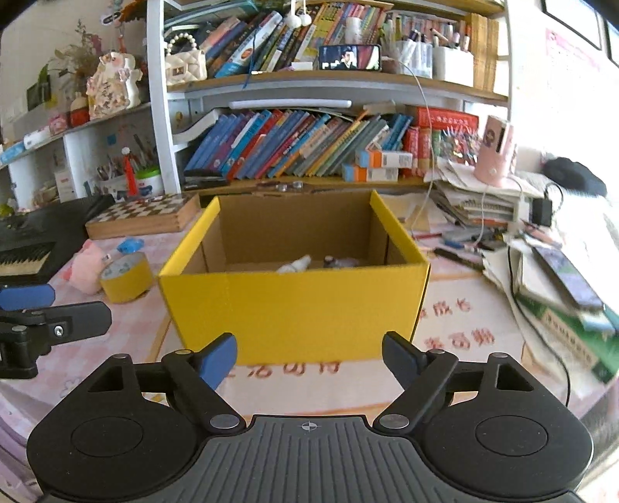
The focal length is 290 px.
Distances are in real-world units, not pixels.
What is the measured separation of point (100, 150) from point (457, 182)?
3.856ft

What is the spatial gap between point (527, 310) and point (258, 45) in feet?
2.619

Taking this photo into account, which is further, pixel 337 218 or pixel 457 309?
pixel 337 218

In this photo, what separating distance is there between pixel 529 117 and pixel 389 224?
112.7 centimetres

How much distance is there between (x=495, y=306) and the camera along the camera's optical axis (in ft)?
1.153

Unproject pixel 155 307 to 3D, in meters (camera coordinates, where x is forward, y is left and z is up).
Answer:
(0.371, 0.224, -0.057)

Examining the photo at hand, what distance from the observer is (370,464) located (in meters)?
0.043

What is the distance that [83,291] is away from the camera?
369mm

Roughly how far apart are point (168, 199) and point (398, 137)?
2.061 ft

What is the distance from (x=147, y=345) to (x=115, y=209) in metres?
0.508

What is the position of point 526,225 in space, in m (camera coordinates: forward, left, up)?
(0.480, -0.453, 0.088)

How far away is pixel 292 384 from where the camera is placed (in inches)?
10.71

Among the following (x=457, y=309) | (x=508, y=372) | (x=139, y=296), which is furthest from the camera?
(x=139, y=296)

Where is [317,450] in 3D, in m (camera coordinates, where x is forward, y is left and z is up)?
(0.047, -0.001, -0.034)

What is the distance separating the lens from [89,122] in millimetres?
600

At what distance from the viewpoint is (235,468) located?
1.64 inches

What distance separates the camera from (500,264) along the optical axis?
41.0 cm

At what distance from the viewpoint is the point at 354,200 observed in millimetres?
415

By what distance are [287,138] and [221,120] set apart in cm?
18.5

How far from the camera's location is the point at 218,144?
2.319 ft

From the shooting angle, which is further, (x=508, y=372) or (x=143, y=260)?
(x=143, y=260)

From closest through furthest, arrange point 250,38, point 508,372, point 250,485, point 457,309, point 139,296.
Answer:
point 250,485 → point 508,372 → point 457,309 → point 139,296 → point 250,38
